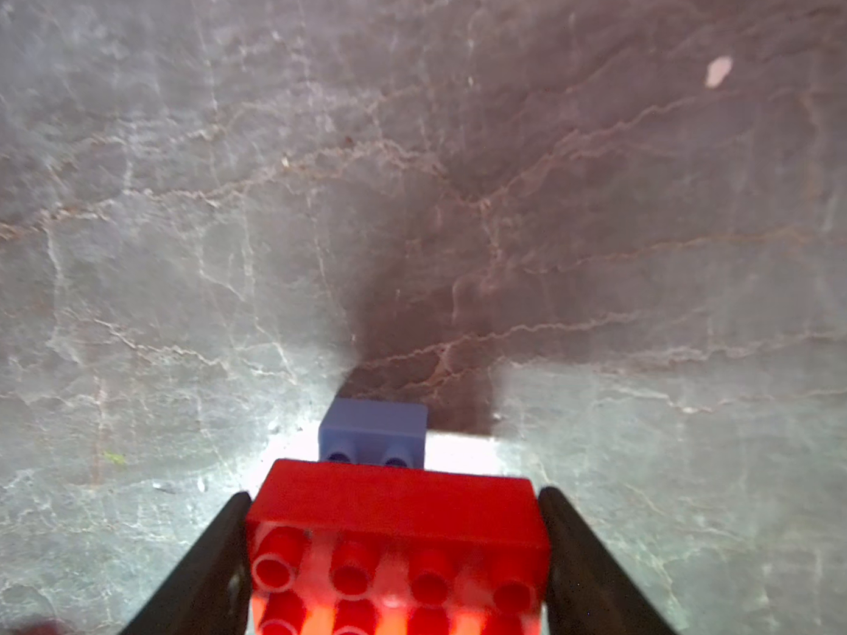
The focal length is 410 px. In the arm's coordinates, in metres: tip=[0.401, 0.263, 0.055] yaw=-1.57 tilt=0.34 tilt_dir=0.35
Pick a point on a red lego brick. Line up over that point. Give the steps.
Red lego brick: at (398, 559)
Spot straight below the gripper: (399, 518)
Offset right in the image ≈ 0.002 m
Offset up in the image ≈ 0.000 m
Image right, in the arm's axes = (cos(yaw), sin(yaw)) = (cos(-1.57), sin(-1.57)) = (0.001, -1.000)
Image up, in the arm's axes = (-sin(yaw), cos(yaw)) = (1.000, 0.001)
Move = offset right × image right + offset up × image up = 0.002 × (0.001, -1.000) + 0.000 × (1.000, 0.001) = (0.000, -0.002) m
Goal = tip + move = (0.401, 0.263) + (0.000, -0.002) = (0.401, 0.261) m
Length of the move = √(0.000² + (-0.002)²) = 0.002 m
Lined up before moving (within 0.02 m)? 0.002 < 0.02, so yes
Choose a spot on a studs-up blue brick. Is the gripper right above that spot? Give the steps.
Studs-up blue brick: at (369, 433)
Spot straight below the gripper: (399, 518)
Offset right in the image ≈ -0.011 m
Offset up in the image ≈ 0.008 m
Image right, in the arm's axes = (cos(yaw), sin(yaw)) = (cos(-1.57), sin(-1.57)) = (0.001, -1.000)
Image up, in the arm's axes = (-sin(yaw), cos(yaw)) = (1.000, 0.001)
Move = offset right × image right + offset up × image up = -0.011 × (0.001, -1.000) + 0.008 × (1.000, 0.001) = (0.008, 0.011) m
Goal = tip + move = (0.401, 0.263) + (0.008, 0.011) = (0.409, 0.274) m
Length of the move = √(0.008² + 0.011²) = 0.014 m
Lined up (within 0.02 m)? 0.014 < 0.02, so yes
